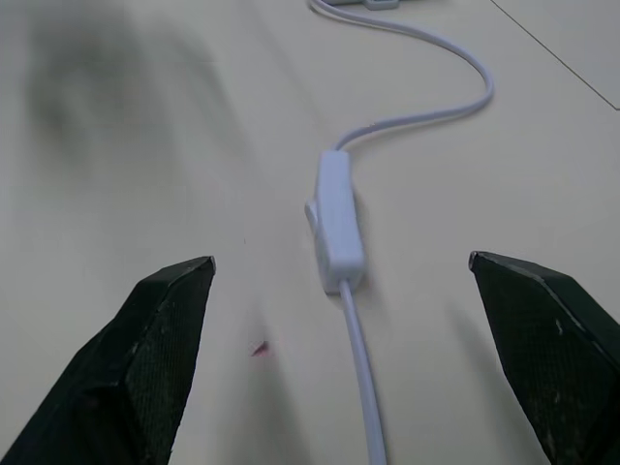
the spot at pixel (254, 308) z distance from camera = 15.0 centimeters
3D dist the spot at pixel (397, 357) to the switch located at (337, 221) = 5.6 centimeters
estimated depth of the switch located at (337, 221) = 15.0 centimeters
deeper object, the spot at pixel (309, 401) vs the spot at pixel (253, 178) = the spot at pixel (253, 178)
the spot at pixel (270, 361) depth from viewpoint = 13.9 centimeters
